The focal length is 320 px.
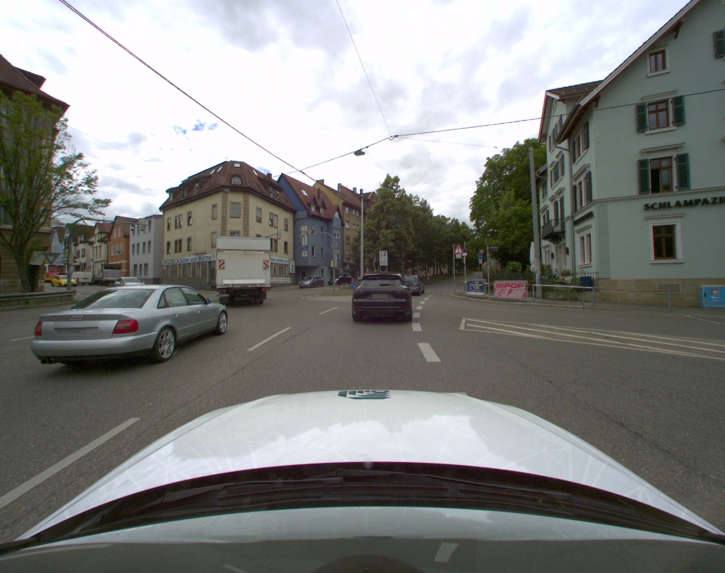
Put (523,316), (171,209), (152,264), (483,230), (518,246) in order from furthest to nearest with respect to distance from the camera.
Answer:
(152,264) → (171,209) → (483,230) → (518,246) → (523,316)

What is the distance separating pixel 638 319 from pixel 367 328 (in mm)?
10314

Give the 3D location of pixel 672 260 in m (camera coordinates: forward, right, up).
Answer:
(16.19, 15.79, 1.34)

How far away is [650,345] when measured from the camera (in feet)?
22.5

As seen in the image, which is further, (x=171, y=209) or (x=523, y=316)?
(x=171, y=209)

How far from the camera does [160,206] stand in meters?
43.3

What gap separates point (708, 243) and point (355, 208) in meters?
48.8

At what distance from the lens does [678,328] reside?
9.66 meters

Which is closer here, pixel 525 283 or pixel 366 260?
pixel 525 283

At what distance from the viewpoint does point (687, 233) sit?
1598cm

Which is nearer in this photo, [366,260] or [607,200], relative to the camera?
[607,200]

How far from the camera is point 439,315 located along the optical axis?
39.8 ft

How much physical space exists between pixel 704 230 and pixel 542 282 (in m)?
7.48

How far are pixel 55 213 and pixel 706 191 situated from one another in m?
35.6

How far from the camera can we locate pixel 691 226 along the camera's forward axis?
15.9 m

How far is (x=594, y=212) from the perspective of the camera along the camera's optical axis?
18134 millimetres

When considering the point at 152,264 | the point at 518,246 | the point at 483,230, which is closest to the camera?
the point at 518,246

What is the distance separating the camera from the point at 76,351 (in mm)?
4424

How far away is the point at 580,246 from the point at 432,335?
60.2 feet

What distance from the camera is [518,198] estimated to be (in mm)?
41989

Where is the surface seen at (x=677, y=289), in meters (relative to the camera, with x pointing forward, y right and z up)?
(16.23, 15.98, -0.15)

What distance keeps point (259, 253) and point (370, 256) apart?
790 inches

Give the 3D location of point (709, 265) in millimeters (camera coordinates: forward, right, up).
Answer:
(15683, 17075, 1046)
